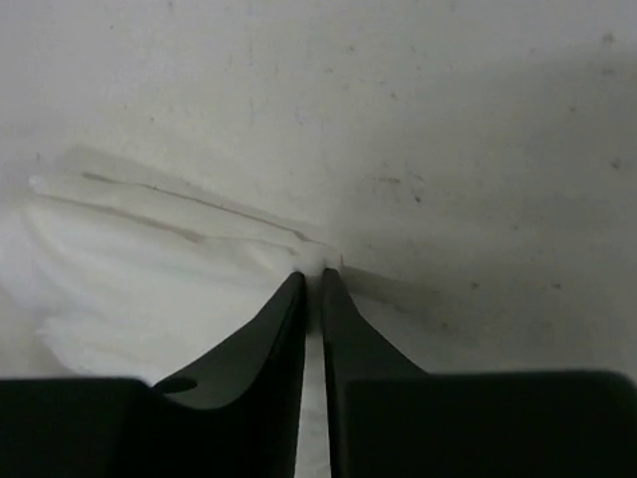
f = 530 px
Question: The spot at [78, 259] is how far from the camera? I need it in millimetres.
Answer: ~204 mm.

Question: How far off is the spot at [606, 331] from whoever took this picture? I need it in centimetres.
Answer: ~10.5 cm.

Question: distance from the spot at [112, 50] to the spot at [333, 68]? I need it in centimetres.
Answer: ~11.3 cm.

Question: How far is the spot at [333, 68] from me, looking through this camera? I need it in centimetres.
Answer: ~13.5 cm.

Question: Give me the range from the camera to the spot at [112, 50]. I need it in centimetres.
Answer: ~20.4 cm.

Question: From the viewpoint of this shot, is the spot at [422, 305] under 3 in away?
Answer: No.

